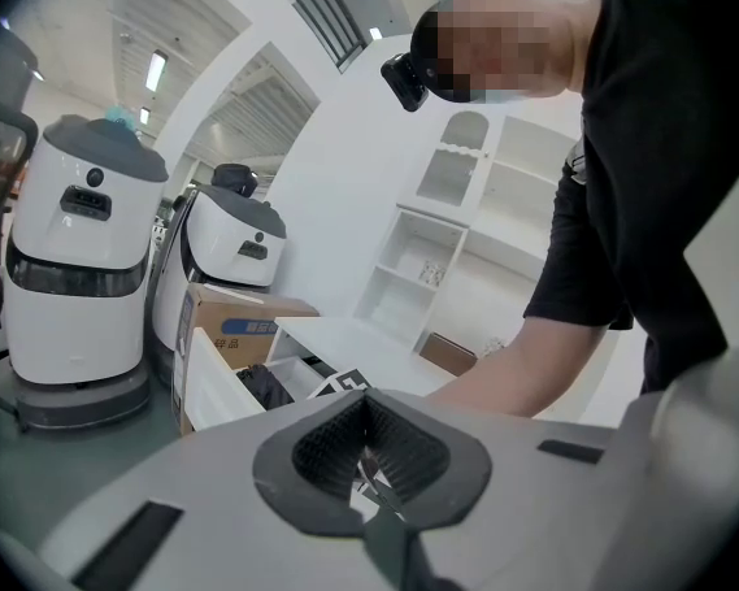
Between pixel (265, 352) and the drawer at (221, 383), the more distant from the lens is pixel (265, 352).
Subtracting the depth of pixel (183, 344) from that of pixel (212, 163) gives 333 centimetres.
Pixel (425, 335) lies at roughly 76 centimetres from the camera.
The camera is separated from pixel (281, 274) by 128 centimetres.
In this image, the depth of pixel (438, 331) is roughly 87 centimetres.
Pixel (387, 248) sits 78 centimetres from the camera.
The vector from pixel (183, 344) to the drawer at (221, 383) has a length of 51 centimetres.
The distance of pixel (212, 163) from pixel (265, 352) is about 633 centimetres.
